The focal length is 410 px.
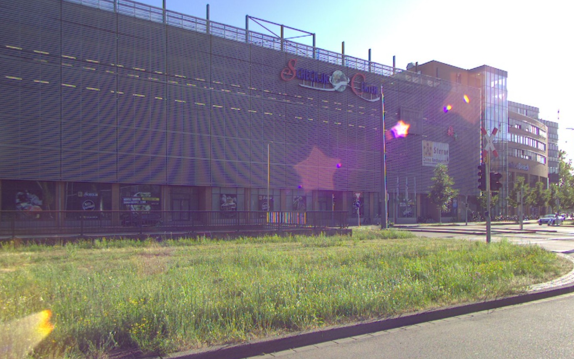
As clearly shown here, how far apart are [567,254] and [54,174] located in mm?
40607

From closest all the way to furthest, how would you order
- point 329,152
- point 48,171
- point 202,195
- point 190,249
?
point 190,249 < point 48,171 < point 202,195 < point 329,152

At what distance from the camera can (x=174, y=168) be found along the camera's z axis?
46243 mm

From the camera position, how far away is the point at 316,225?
2696 centimetres

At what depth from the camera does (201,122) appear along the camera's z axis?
159 ft

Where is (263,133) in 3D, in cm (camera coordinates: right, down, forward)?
(-312, -564, 5307)

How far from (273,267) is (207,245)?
22.9ft

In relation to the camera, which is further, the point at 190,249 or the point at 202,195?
the point at 202,195

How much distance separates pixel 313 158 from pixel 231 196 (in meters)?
13.5

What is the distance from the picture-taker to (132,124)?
143 feet

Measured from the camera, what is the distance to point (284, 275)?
8.66m

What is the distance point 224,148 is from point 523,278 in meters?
43.2

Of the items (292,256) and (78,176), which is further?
(78,176)

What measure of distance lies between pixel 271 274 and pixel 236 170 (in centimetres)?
4273

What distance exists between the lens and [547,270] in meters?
10.2

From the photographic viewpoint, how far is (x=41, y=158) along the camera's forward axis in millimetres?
38428

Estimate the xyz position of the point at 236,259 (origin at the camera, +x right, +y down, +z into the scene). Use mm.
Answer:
(-1422, 2115, 11265)

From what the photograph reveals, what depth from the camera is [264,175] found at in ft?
173

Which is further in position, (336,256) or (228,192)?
(228,192)

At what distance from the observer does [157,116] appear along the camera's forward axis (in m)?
45.3

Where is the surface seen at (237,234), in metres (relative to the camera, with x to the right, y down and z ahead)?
(-2.49, 2.64, 20.52)

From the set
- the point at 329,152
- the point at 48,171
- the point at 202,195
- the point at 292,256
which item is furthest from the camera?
the point at 329,152

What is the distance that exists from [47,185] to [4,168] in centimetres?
391
